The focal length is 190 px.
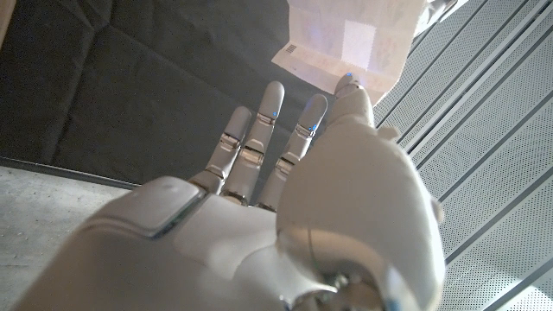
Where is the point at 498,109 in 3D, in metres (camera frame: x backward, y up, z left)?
(-1.026, 0.262, -1.165)

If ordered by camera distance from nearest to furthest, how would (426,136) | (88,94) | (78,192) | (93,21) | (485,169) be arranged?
(93,21) → (88,94) → (78,192) → (485,169) → (426,136)

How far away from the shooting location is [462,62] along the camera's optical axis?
1158mm

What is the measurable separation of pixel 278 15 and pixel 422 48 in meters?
1.291

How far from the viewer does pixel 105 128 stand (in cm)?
48.8

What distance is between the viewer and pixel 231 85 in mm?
556

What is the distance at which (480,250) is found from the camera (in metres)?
0.935

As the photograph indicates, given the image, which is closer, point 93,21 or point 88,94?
point 93,21

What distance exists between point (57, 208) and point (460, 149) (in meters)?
1.702

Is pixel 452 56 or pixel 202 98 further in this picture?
pixel 452 56

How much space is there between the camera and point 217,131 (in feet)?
2.036

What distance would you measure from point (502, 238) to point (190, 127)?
4.668 feet

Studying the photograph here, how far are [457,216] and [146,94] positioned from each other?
4.728 feet

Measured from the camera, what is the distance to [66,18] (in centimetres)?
36.4

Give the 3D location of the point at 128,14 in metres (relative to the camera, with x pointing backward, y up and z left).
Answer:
(-0.394, 0.281, 0.311)

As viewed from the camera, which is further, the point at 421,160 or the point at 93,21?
the point at 421,160

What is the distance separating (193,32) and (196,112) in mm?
187

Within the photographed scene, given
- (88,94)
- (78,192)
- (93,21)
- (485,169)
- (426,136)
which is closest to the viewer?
(93,21)

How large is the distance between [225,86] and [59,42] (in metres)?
0.326

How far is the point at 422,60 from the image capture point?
4.194 ft

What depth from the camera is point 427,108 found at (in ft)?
3.979

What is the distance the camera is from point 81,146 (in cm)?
48.9

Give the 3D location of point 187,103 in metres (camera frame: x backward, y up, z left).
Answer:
(-0.535, 0.152, 0.258)
